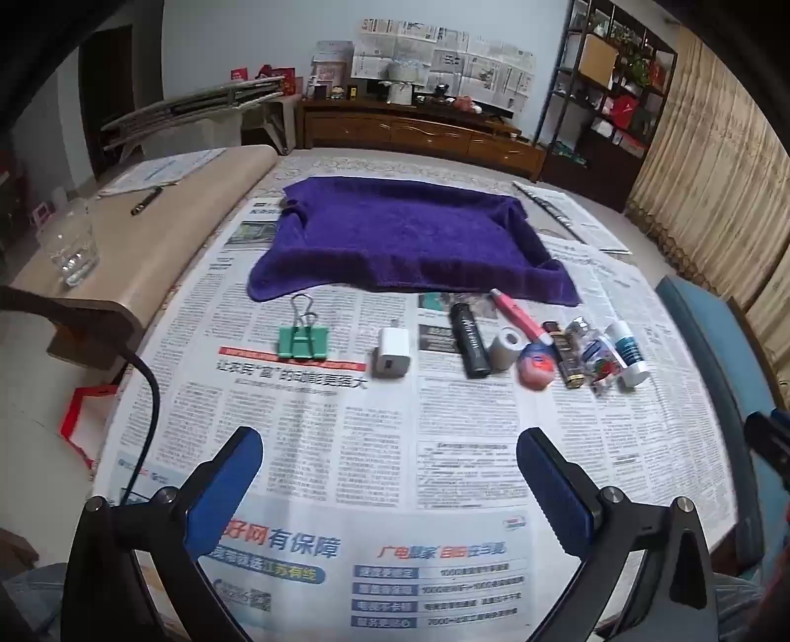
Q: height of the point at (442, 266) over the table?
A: It's 28 mm up.
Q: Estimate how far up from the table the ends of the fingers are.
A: The drop is 88 mm.
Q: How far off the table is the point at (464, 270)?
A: It's 27 mm up.
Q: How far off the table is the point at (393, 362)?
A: It's 15 mm up.
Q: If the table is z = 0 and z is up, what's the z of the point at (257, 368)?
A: It's 0 mm up.
